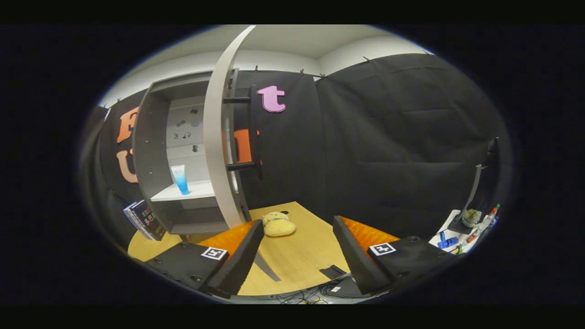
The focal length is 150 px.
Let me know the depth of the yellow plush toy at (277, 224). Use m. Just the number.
0.696
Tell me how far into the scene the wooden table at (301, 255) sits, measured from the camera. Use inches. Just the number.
20.7
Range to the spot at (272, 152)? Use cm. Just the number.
112.1
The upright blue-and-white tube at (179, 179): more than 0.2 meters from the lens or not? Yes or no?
Yes.
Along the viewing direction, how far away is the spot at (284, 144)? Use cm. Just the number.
114.5
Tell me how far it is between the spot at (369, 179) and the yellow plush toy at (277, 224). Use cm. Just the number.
73.8
